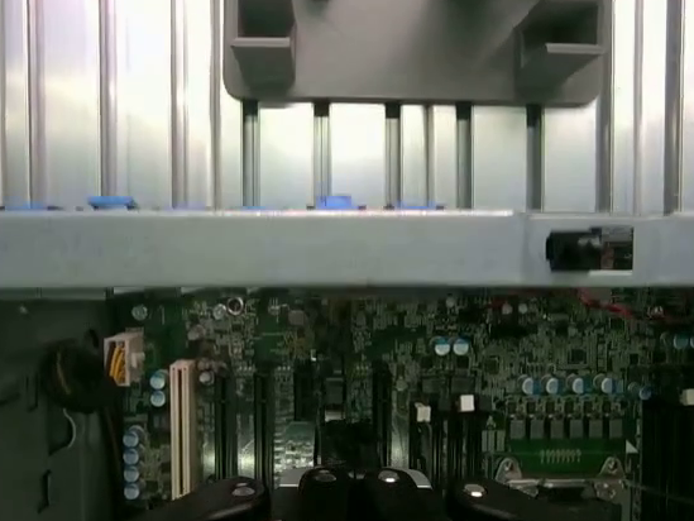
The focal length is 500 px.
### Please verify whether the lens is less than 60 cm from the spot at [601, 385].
yes

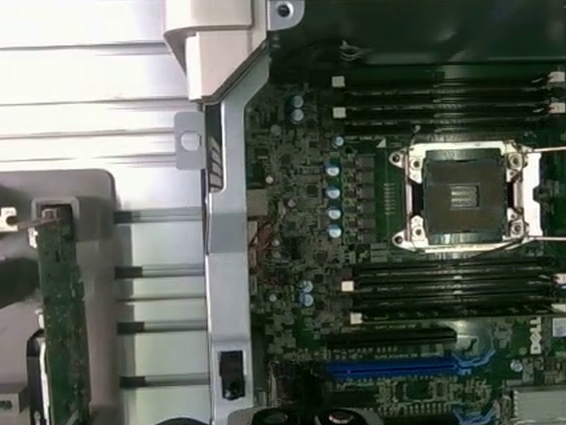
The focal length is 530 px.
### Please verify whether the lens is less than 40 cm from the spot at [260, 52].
yes

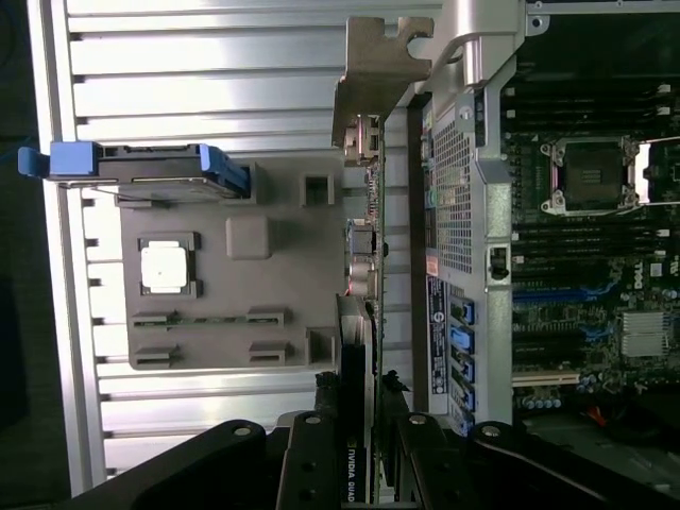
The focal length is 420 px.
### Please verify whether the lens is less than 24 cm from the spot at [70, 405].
no

